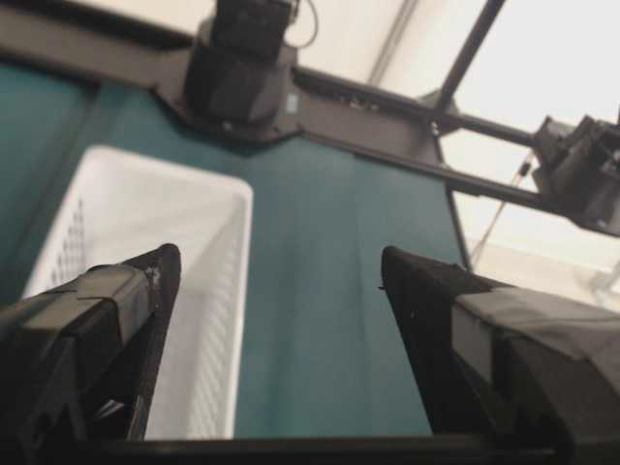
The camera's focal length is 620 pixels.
which of the point at <191, 266> and the point at <443, 233> does the camera see from farther away
Answer:
the point at <443, 233>
Kindly provide the distance between the point at <531, 89> and the point at <443, 233>.
Answer:
88.3 centimeters
Say whether the point at <531, 89> sits closer to the lens than the point at <191, 364> does.
Answer:
no
For the point at <339, 34> and the point at <449, 254>, which is farther from the camera?
Answer:
the point at <339, 34>
Compute the depth of the point at <94, 176> in camera coordinates.
Answer:
50.7 centimeters
Checking: how far is the point at <94, 176> from the point at <191, 266>?
Answer:
12.5 centimeters
